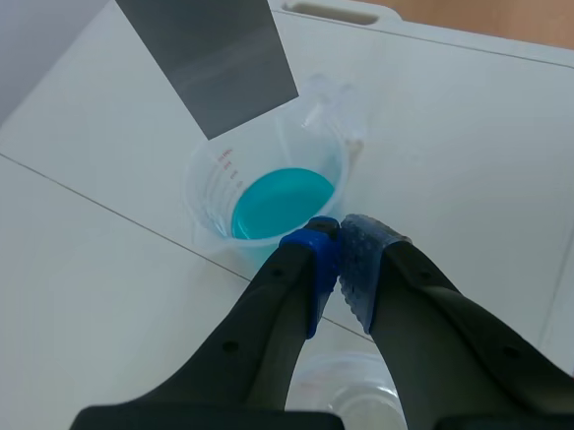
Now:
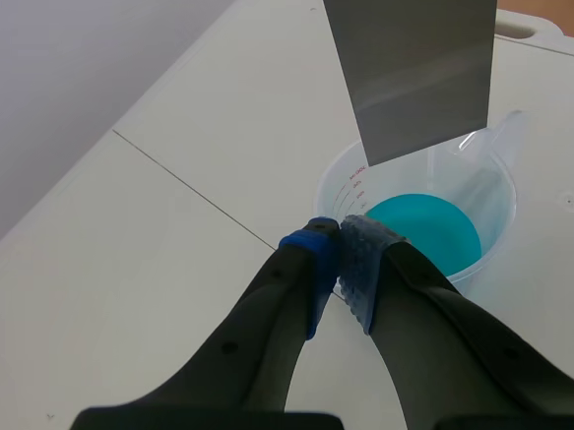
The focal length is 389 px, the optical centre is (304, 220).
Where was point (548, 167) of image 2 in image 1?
[395, 132]
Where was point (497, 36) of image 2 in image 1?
[343, 23]
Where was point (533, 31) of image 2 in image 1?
[375, 18]
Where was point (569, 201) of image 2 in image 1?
[412, 157]
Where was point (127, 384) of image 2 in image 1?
[36, 396]
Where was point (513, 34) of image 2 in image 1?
[359, 21]
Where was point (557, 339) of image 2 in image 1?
hidden
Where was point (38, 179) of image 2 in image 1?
out of view
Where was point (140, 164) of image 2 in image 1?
[22, 180]
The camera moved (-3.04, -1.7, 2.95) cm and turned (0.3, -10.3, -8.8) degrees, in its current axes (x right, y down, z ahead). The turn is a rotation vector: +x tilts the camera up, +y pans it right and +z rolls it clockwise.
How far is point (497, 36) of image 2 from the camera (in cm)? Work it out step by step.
In image 1: (343, 23)
Lens distortion: small
Corrected for the turn = (343, 23) rotated by (-0.3, 10.3, 8.8) degrees = (447, 31)
Shift in x = 447 - 497 = -50 px
Pixels from centre = 447 - 304 = 143 px
Depth = (focal length × move right - pixels from centre × move ahead) / shift = (389 × (-3.04) - 143 × 2.95) / (-50) = (-1182.56 - 421.85) / (-50) = -1604.41 / (-50) = 32.1 cm
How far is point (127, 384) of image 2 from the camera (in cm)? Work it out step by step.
In image 1: (36, 396)
Lens distortion: small
Corrected for the turn = (36, 396) rotated by (-0.3, 10.3, 8.8) degrees = (107, 347)
Shift in y = 347 - 384 = -37 px
Pixels from centre = 347 - 220 = 127 px
Depth = (focal length × move down - pixels from centre × move ahead) / shift = (389 × (-1.7) - 127 × 2.95) / (-37) = (-661.3 - 374.65) / (-37) = -1035.95 / (-37) = 28.0 cm
